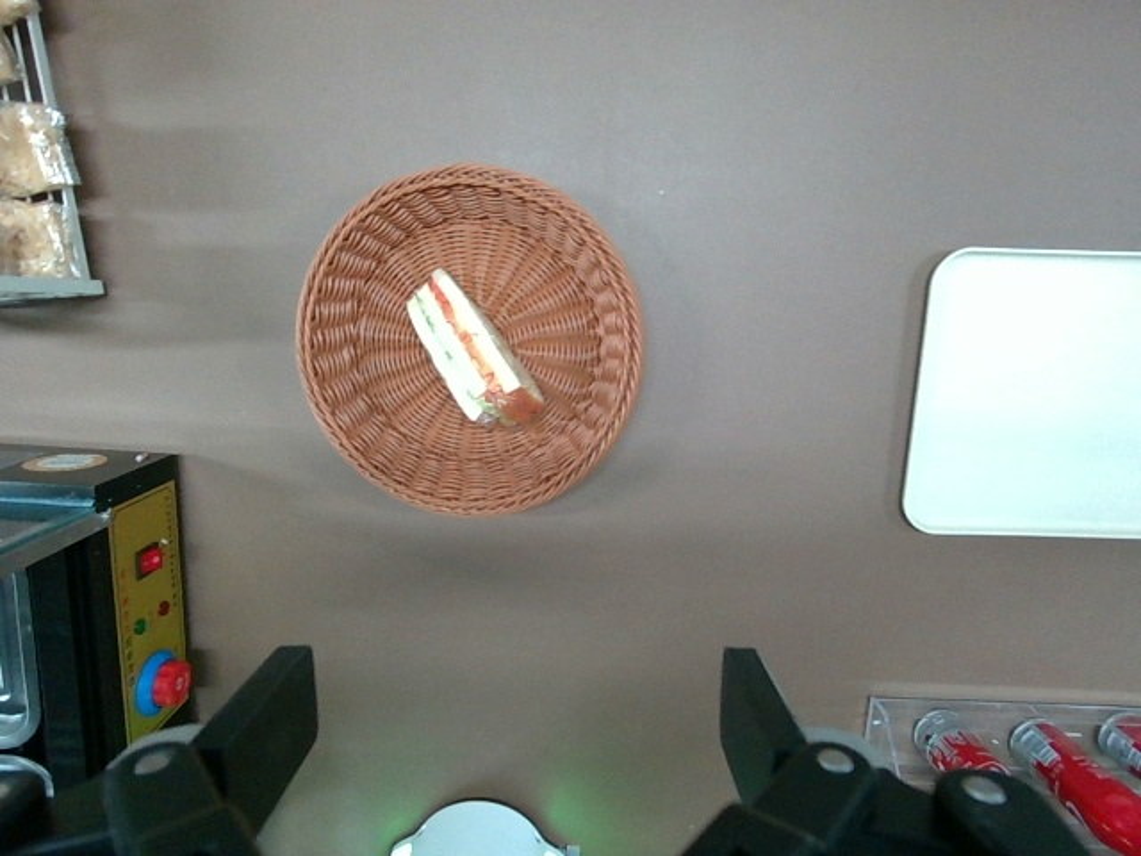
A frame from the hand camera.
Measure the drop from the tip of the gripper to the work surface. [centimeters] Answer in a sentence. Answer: The drop is 48.9 cm.
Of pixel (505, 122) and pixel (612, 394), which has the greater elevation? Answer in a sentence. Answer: Pixel (612, 394) is higher.
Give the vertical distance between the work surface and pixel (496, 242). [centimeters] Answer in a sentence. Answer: It's 1.5 cm up.
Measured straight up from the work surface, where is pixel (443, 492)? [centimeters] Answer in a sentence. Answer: It's 4.4 cm up.
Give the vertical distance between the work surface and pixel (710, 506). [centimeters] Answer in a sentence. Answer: Its height is 0.0 cm.
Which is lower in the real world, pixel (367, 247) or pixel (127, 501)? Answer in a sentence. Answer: It's pixel (367, 247).
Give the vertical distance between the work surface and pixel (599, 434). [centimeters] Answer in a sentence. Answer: It's 5.0 cm up.
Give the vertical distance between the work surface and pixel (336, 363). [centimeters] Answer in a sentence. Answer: Its height is 3.1 cm.
